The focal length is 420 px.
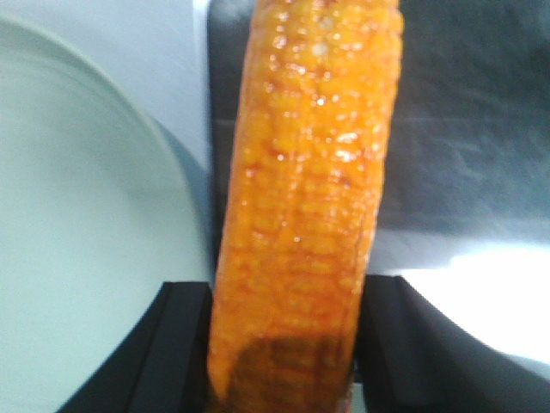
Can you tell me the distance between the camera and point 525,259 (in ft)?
0.475

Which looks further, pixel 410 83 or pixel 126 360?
pixel 410 83

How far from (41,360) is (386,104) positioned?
0.201m

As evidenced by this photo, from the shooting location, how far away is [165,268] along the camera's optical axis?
188 mm

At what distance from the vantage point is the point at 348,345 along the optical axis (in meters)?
0.095

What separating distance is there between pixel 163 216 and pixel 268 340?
10.7 centimetres

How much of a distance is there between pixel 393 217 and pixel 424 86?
0.148 ft

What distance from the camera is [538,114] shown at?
0.138 m

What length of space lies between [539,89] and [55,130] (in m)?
0.190

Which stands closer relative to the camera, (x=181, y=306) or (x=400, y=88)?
(x=181, y=306)

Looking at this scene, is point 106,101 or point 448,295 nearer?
point 448,295

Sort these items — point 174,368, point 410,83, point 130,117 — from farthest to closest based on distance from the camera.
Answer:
point 130,117, point 410,83, point 174,368

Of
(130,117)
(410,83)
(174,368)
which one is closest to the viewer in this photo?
(174,368)

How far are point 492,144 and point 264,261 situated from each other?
0.313 feet

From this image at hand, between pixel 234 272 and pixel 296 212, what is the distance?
19mm

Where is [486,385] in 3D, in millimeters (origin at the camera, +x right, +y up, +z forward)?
(37, -32, 73)

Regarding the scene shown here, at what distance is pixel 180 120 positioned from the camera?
189mm

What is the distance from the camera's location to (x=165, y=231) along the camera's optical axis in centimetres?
18.6

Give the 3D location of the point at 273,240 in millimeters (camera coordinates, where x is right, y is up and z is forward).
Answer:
(0, -9, 91)

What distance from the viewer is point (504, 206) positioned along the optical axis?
14.3cm

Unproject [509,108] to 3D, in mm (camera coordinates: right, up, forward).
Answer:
(77, 29, 139)

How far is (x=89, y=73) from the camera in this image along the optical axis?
0.556 feet

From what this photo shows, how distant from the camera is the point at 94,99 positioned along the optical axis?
0.181 meters
